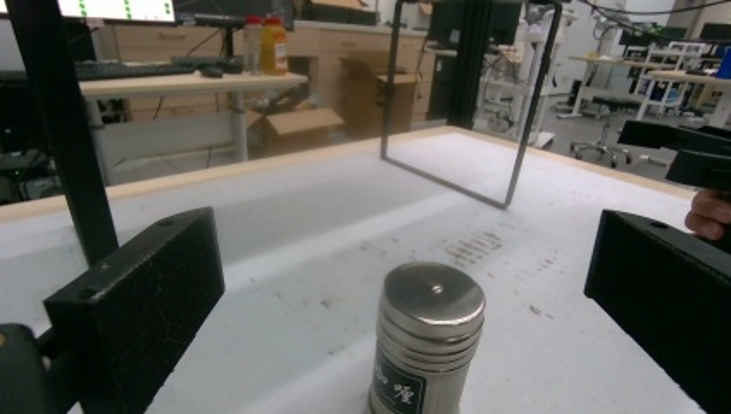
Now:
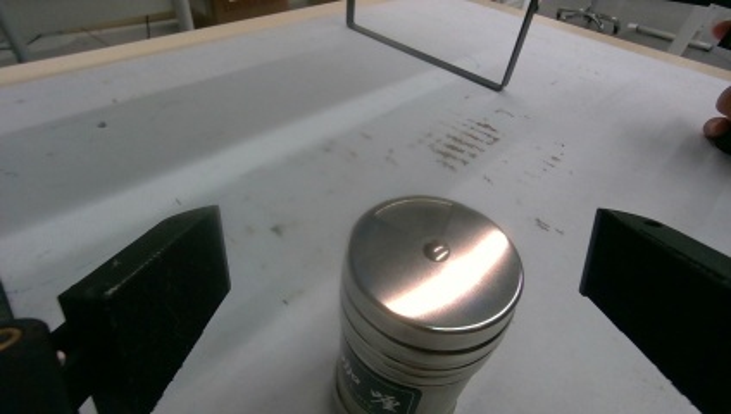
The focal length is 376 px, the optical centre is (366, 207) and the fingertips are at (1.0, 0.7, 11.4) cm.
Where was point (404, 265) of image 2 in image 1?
[416, 294]
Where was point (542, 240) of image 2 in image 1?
[533, 321]
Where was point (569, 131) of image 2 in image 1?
[562, 241]
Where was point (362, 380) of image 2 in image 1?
[389, 378]
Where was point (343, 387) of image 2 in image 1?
[375, 396]
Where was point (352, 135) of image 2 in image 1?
[383, 239]
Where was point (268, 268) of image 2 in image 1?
[318, 329]
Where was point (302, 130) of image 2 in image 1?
[345, 233]
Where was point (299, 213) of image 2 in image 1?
[342, 292]
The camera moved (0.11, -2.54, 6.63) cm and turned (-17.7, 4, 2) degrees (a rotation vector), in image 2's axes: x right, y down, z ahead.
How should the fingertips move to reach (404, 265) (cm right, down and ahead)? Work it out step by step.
Match in image 1: (416, 294)
Lens distortion: small
Without the rotation = (416, 294) rotated by (17.7, -4, -2) degrees = (389, 175)
Parallax in y = 175 − 265 = -90 px
Pixels from centre = 175 − 207 = -32 px
Depth = (focal length × move down − pixels from centre × move ahead) / parallax = (376 × (-2.54) − (-32) × 6.63) / (-90) = (-955.04 − (-212.16)) / (-90) = -742.88 / (-90) = 8.3 cm
Right of the camera = (x − centre x) × depth / focal length = (404 − 366) × 8.3 / 376 = 0.8 cm
Down from the camera = (y − centre y) × depth / focal length = (265 − 207) × 8.3 / 376 = 1.3 cm
From the fingertips = (right, down, depth) − fingertips = (0.8, 1.3, 8.3) − (1.0, 0.7, 11.4) = (-0.2, 0.6, -3.1) cm
Between the fingers? maybe
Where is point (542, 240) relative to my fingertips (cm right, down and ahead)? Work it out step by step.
Match in image 1: (533, 321)
Lens distortion: small
Without the rotation = (533, 321) rotated by (17.7, -4, -2) degrees = (498, 195)
Parallax in y = 195 − 240 = -45 px
Pixels from centre = 195 − 207 = -12 px
Depth = (focal length × move down − pixels from centre × move ahead) / parallax = (376 × (-2.54) − (-12) × 6.63) / (-45) = (-955.04 − (-79.56)) / (-45) = -875.48 / (-45) = 19.5 cm
Right of the camera = (x − centre x) × depth / focal length = (542 − 366) × 19.5 / 376 = 9.1 cm
Down from the camera = (y − centre y) × depth / focal length = (240 − 207) × 19.5 / 376 = 1.7 cm
From the fingertips = (right, down, depth) − fingertips = (9.1, 1.7, 19.5) − (1.0, 0.7, 11.4) = (8.1, 1.0, 8.1) cm
Between the fingers? no
